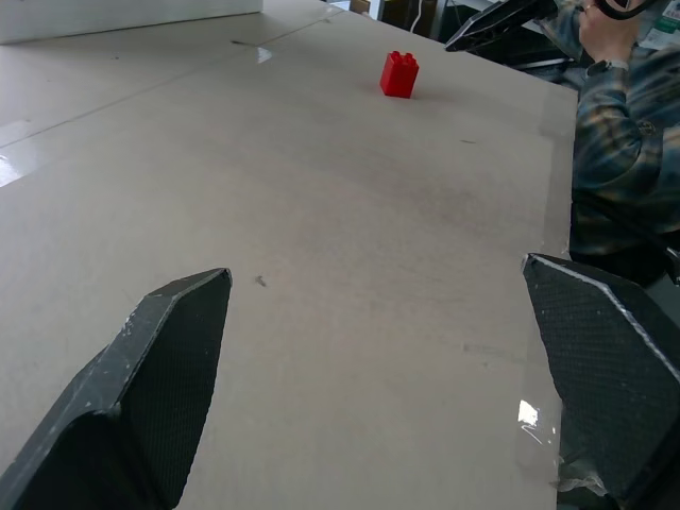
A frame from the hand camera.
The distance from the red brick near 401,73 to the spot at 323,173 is 20.1cm.
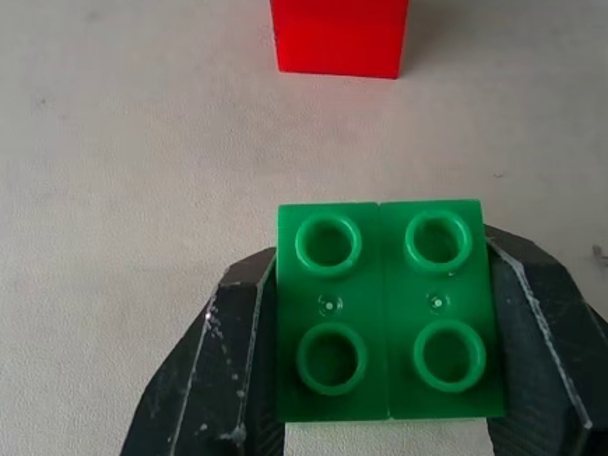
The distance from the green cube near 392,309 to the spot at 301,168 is 7.0cm.
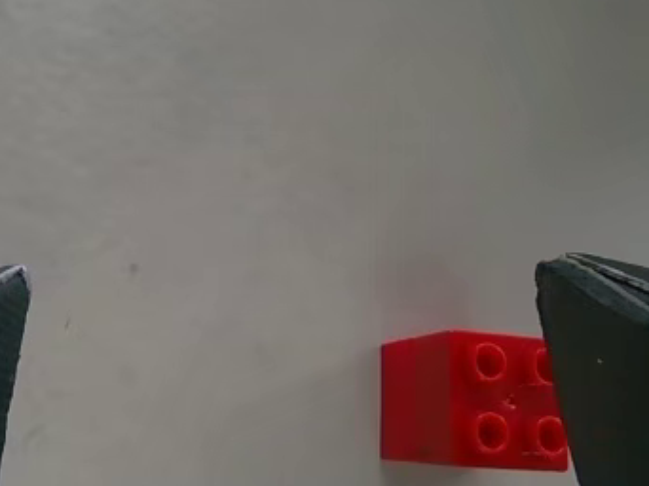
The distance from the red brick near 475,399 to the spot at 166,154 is 9.7cm.
